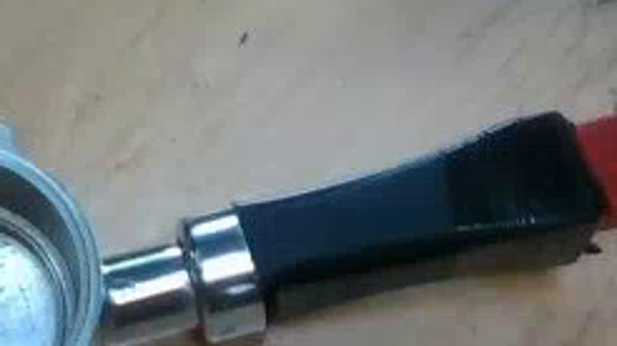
Q: If you stood beside the camera facing the same way as the lens, which side is the handle at <512, 199> on, left or right?
A: right
Q: For the handle at <512, 199> to come late in a sideways sweep across the picture, which side should the sweep start on, left or right?
A: left
